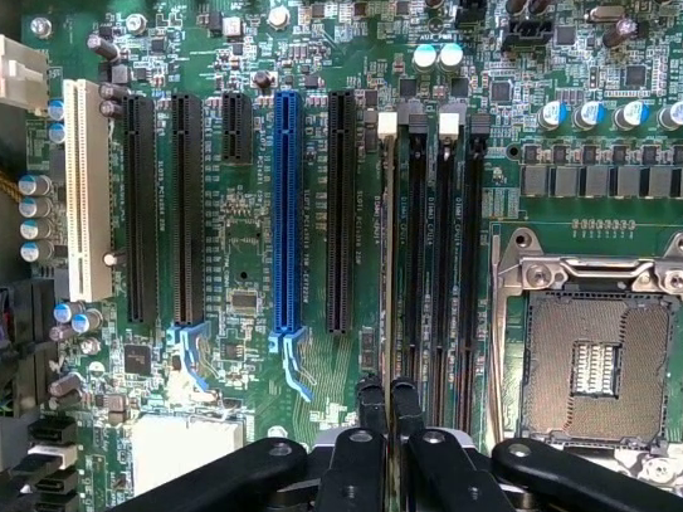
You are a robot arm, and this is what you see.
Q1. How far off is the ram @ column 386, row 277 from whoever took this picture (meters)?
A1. 0.187 meters

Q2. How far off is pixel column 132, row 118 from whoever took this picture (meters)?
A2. 0.192 meters

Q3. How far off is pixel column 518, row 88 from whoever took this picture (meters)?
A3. 0.179 meters

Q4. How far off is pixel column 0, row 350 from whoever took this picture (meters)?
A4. 0.159 meters

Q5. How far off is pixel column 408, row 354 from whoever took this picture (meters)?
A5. 0.190 meters

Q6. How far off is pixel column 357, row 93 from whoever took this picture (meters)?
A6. 0.188 meters

